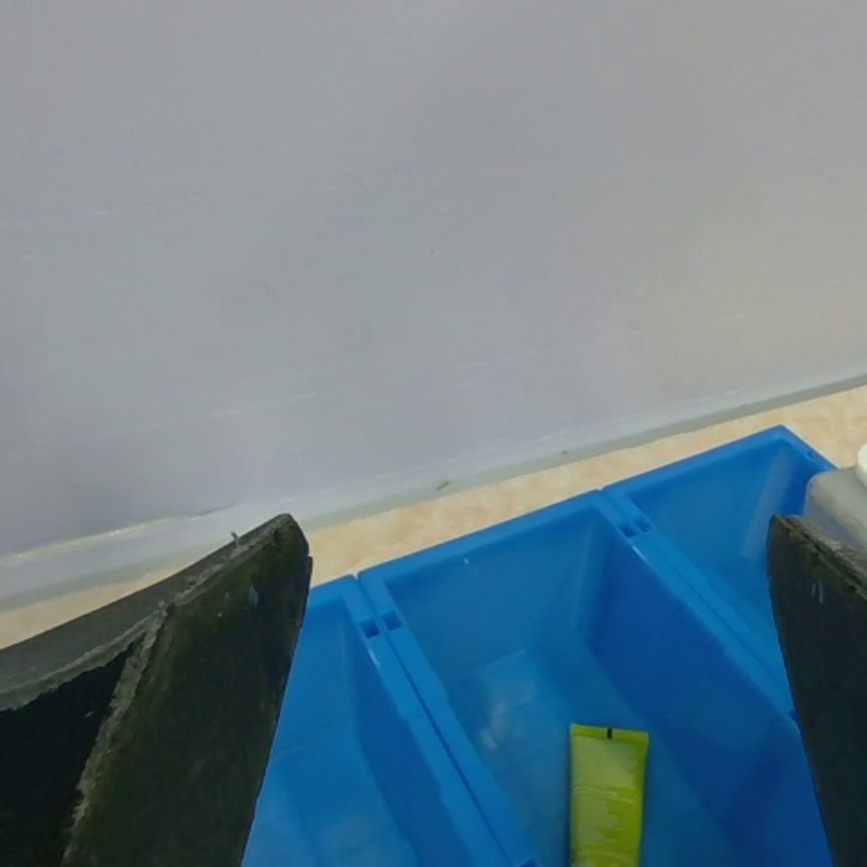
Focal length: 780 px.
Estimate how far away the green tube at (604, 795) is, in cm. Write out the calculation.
True span ≈ 3.8 cm
Edges: (571, 795), (642, 795)
Span in pixels = 642 - 571 = 71 px
Distance = focal length × true span / span in pixels = 780 × 3.8 / 71 = 41.7 cm
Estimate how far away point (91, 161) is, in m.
0.41
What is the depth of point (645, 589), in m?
0.43
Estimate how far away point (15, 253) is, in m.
0.42
